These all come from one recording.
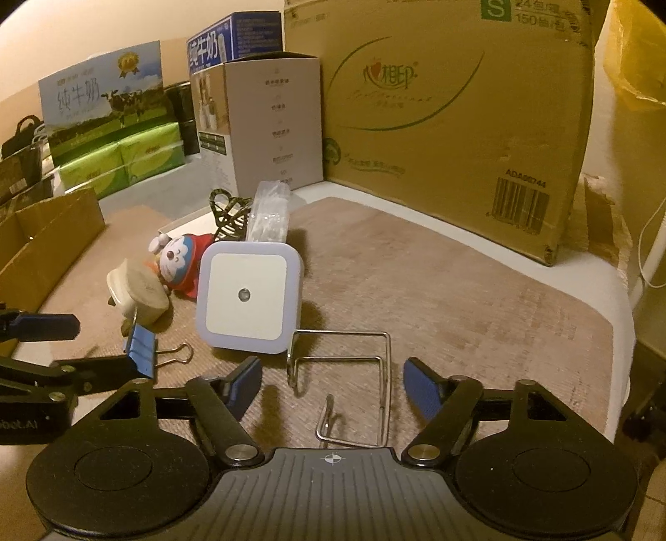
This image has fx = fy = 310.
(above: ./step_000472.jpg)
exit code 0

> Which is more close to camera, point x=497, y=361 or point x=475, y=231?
point x=497, y=361
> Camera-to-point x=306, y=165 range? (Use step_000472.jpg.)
approximately 39.2cm
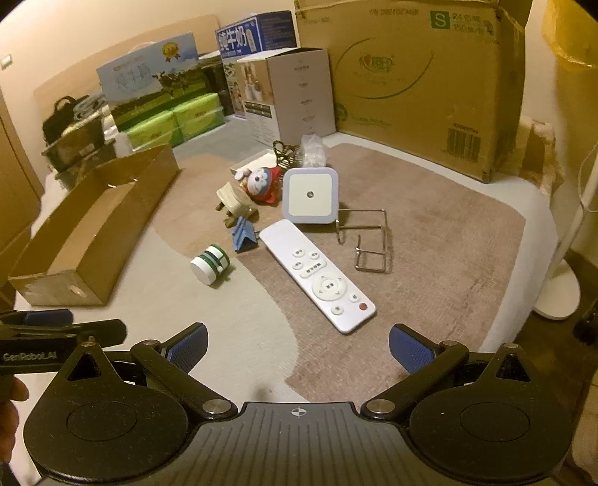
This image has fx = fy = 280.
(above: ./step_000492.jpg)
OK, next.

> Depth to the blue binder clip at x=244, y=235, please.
approximately 30.2cm
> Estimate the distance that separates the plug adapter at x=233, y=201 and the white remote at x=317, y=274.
approximately 14.6cm
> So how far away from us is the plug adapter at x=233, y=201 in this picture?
approximately 32.7cm
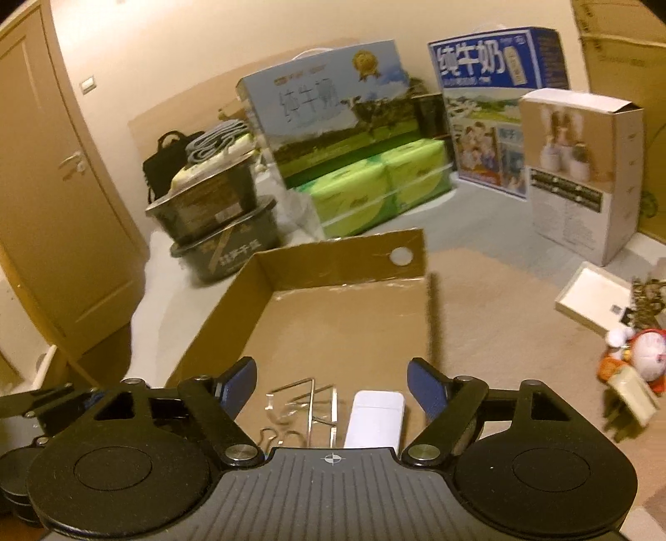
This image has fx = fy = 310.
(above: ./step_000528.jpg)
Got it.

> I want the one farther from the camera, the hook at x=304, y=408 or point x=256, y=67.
point x=256, y=67
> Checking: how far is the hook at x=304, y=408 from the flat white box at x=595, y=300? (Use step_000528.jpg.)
approximately 30.5cm
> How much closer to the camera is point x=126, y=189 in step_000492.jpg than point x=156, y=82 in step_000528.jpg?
59.7cm
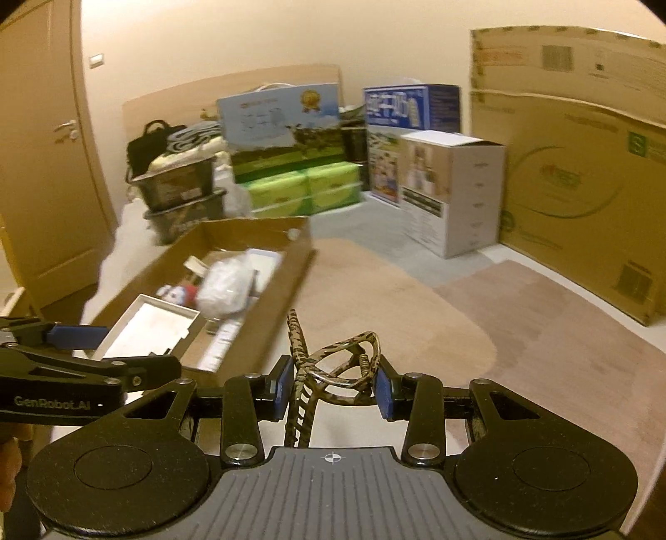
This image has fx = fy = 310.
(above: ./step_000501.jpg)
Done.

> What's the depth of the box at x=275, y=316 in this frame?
approximately 36.1cm
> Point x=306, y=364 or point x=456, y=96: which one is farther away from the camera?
point x=456, y=96
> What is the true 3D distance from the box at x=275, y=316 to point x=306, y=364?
approximately 24.2cm
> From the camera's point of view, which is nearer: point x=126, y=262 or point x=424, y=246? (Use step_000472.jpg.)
point x=126, y=262
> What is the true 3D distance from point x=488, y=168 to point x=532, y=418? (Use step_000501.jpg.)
approximately 45.5cm
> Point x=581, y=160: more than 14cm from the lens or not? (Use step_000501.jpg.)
yep
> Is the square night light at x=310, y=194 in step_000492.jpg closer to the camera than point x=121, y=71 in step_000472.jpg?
yep
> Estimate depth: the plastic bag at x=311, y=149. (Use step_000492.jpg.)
approximately 36.2cm
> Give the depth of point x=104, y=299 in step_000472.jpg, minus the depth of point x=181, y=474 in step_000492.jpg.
19.6cm
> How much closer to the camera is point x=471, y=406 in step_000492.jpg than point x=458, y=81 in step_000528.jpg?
35.0cm
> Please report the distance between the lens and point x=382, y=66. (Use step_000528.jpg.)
approximately 41.9cm
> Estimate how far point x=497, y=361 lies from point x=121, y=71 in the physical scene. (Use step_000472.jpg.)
approximately 73.5cm
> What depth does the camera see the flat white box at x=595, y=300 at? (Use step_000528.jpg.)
approximately 23.0cm
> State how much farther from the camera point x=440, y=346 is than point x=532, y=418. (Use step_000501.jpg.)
approximately 25.4cm
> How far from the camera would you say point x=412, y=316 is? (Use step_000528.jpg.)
approximately 30.6cm
